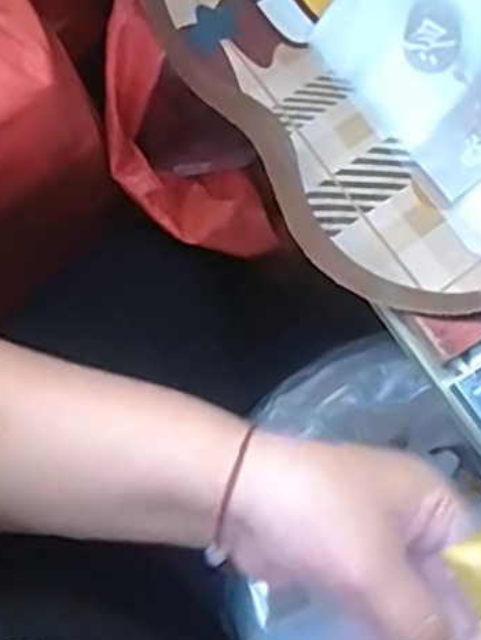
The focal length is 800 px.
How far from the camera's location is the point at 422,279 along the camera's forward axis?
44.9cm

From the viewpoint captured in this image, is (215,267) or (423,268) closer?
(423,268)

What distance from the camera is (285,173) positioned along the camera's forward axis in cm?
47.4

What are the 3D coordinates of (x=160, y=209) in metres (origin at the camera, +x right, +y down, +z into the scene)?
(-0.062, -0.088, 0.622)

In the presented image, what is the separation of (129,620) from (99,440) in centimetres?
15.0

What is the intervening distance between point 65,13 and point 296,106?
0.451 m

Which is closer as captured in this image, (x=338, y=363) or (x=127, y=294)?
(x=338, y=363)

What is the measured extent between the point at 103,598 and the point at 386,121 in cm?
31.5

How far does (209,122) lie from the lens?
2.328 ft

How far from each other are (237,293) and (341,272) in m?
0.466

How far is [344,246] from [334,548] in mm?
191

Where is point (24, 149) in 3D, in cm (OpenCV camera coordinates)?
(-14.0, -11.4, 52.3)

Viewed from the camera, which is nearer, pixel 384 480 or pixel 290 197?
pixel 384 480

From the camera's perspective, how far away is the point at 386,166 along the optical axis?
1.527 ft

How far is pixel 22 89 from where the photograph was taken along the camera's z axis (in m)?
0.476

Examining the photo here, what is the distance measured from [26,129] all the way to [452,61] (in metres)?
0.268

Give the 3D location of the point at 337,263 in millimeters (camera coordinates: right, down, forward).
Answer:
(58, -35, 463)

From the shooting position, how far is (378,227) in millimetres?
459

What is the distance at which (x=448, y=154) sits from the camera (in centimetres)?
45.4

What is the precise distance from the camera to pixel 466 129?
449 millimetres

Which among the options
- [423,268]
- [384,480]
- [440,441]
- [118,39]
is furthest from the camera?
[440,441]

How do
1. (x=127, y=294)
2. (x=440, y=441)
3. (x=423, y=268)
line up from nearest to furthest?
(x=423, y=268) < (x=440, y=441) < (x=127, y=294)

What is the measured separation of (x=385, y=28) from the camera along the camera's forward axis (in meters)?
0.460
